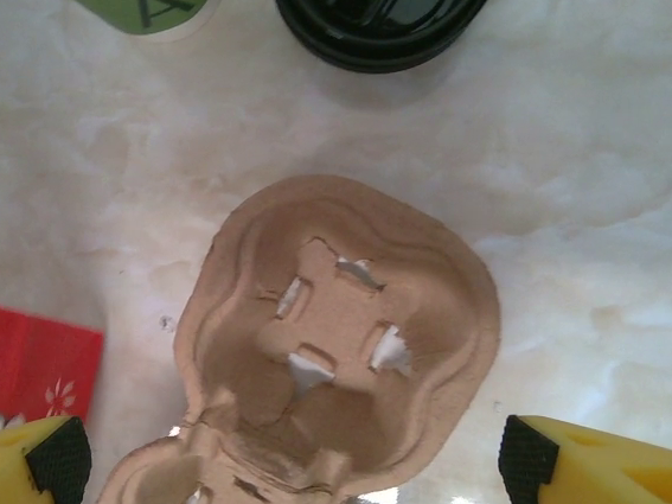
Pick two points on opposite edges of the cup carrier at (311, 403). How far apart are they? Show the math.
Real span ≈ 10.4 cm
Edge pixels: (173, 341), (432, 458)
Span in the image = √((432 - 173)² + (458 - 341)²) = 284 px
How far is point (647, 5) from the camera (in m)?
0.188
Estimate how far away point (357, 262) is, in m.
0.194
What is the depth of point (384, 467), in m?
0.165
